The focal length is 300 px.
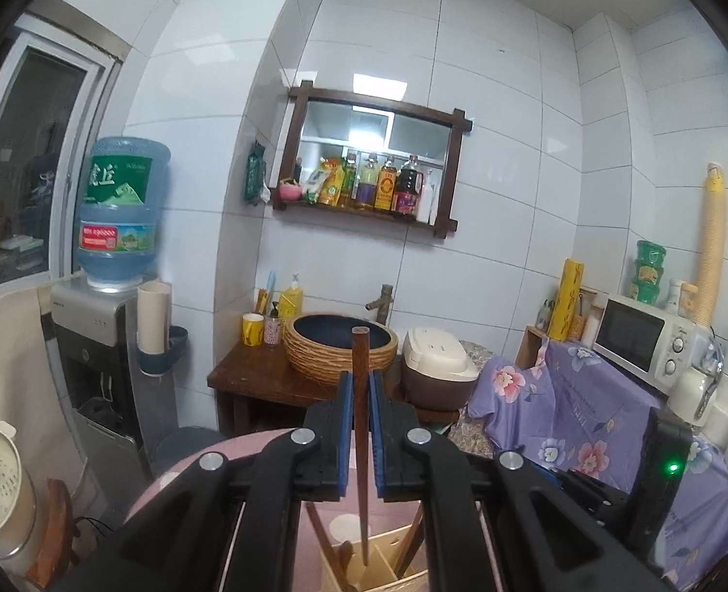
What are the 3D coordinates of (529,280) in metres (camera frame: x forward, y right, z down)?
(1.260, 0.791, -0.079)

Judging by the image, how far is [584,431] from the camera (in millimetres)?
735

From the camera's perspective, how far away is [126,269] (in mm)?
600

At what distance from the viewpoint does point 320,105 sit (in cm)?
106.9

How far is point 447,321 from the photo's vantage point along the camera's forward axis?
1282mm

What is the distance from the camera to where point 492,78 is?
1045mm

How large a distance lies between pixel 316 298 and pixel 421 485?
118.2cm

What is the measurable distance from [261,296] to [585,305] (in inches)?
54.91

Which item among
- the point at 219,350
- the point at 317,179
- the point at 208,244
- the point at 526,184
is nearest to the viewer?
the point at 208,244

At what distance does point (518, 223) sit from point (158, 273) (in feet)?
4.75

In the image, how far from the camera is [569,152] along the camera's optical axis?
3.703 ft

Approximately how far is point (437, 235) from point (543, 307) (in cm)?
65.6

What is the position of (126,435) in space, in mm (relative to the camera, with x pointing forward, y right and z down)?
(588, -698, 403)

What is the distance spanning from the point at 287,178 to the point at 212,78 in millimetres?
509

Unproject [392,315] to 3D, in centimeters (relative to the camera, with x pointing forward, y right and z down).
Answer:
(126.0, 12.3, 8.1)

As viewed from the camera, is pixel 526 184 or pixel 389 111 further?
pixel 526 184

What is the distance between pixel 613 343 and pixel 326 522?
111.7 centimetres

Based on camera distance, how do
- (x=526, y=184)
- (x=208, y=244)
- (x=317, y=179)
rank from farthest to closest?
1. (x=526, y=184)
2. (x=317, y=179)
3. (x=208, y=244)

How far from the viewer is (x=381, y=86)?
1052mm

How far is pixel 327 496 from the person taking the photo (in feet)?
0.21

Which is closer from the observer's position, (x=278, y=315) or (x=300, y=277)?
(x=278, y=315)

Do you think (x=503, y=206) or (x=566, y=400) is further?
(x=503, y=206)

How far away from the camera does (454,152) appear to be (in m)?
1.10
